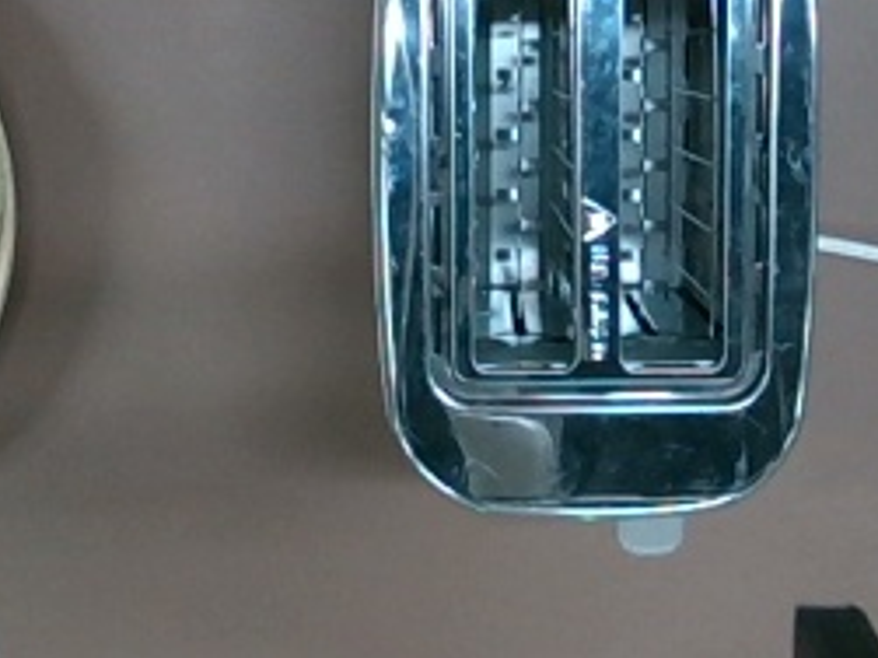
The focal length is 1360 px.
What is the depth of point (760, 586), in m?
0.669
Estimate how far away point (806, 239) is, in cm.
48.3
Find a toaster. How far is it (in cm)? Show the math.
Pixel: (599, 173)
Opposite edges: (376, 164), (813, 164)
Size in pixels = 813 - 376 = 437 px
Physical size ≈ 15.4 cm
Distance = focal length * physical size / size in pixels = 1360 * 15.4 / 437 = 47.9 cm
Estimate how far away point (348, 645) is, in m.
0.670
